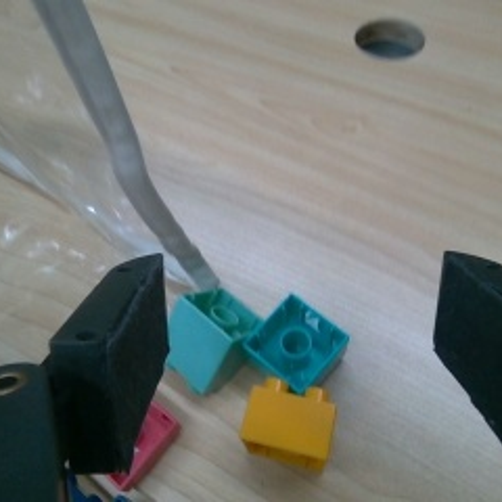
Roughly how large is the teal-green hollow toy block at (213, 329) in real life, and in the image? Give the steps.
Actual size ≈ 4.1 cm
Opposite edges: (175, 368), (240, 303)
Apparent size = √((240 - 175)² + (368 - 303)²) = 92 px
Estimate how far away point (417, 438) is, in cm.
18.3
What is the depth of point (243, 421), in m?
0.160
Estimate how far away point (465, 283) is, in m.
0.091
